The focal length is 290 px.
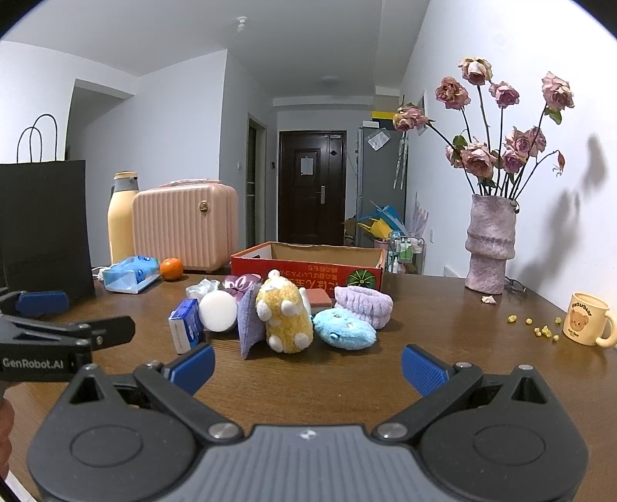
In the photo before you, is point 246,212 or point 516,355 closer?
point 516,355

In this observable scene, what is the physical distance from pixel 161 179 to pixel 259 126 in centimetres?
179.5

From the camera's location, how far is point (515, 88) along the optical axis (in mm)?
625

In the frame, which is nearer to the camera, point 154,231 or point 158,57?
point 154,231

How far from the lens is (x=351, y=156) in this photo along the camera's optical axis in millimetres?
4632

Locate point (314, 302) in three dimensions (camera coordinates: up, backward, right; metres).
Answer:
(-0.040, -0.475, 0.009)

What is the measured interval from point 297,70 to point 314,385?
406.5 cm

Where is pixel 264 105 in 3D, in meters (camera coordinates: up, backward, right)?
(2.726, -3.896, -0.701)

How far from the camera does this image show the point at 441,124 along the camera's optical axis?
5.155 ft

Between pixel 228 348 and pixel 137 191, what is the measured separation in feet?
2.357

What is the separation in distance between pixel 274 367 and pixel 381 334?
0.183 m

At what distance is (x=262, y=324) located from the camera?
14.52 inches

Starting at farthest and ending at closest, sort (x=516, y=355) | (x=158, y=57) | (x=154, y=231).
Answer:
(x=158, y=57), (x=154, y=231), (x=516, y=355)

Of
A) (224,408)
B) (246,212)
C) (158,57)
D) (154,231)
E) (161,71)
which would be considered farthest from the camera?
(246,212)

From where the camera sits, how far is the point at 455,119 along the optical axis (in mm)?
1312

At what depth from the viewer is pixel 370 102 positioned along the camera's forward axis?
4053 millimetres

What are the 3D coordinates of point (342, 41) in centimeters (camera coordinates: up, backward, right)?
(254.7, -229.9, 35.5)

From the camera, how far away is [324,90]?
3.891 metres

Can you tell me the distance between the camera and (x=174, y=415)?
0.060 meters

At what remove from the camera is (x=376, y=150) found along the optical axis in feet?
9.679

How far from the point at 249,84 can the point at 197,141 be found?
1289 millimetres

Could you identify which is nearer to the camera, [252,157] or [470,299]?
[470,299]

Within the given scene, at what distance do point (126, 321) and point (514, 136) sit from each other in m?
0.695
